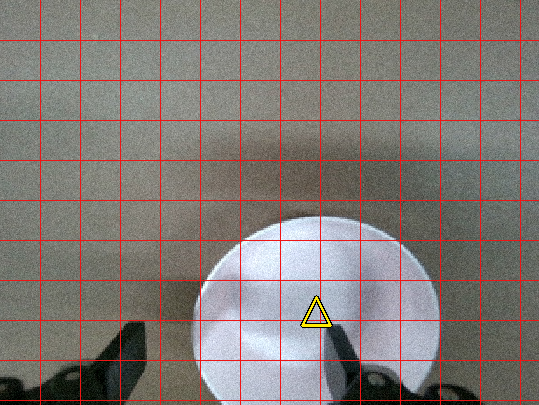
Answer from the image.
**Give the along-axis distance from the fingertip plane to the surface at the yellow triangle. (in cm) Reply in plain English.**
The surface at the yellow triangle lies ahead of the gripper tips, along the gripper axis, by 3.9 cm.

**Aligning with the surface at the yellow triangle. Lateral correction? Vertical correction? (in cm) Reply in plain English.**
To aim the arm at the surface at the yellow triangle, jog it 4.6 cm right and 0.3 cm up.

